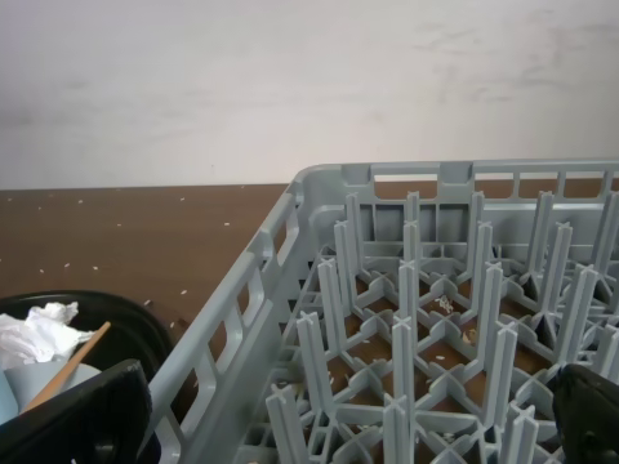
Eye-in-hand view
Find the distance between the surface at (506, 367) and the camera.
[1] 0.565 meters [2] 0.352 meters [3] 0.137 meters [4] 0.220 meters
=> 4
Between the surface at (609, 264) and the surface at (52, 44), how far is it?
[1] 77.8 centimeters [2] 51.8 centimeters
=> 1
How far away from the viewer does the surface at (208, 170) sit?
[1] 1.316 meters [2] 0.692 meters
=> 2
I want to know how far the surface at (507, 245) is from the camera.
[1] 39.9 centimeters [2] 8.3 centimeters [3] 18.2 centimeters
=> 1
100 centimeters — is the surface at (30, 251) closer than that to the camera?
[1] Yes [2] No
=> 1
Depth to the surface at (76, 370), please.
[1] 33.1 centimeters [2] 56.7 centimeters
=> 1
